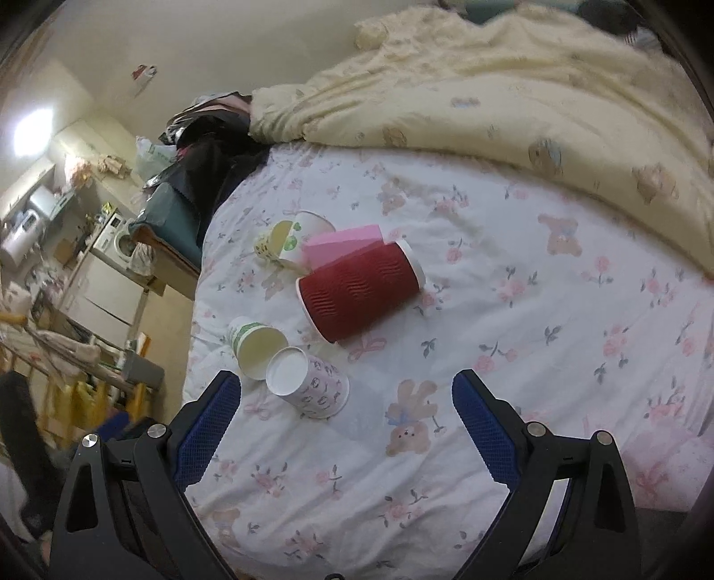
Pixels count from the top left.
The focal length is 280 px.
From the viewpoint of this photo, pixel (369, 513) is 196mm away.
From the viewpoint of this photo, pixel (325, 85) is 937mm away.
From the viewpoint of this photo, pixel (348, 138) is 543mm away.
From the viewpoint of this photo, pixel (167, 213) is 575mm away.
